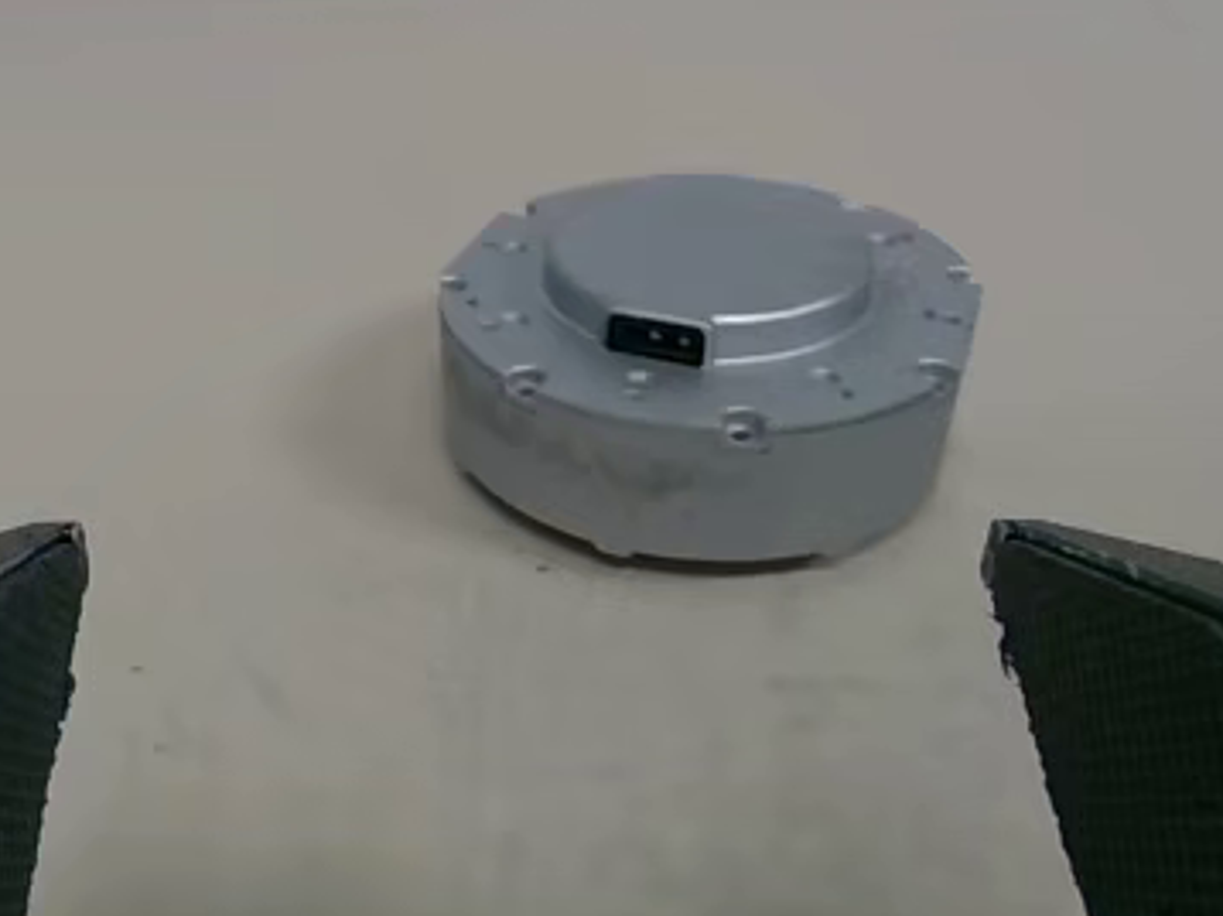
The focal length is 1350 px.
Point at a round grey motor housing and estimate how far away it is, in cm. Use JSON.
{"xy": [695, 364], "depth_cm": 19.9}
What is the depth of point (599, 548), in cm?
22.2
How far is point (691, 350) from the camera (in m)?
0.20
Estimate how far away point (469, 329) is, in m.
0.21
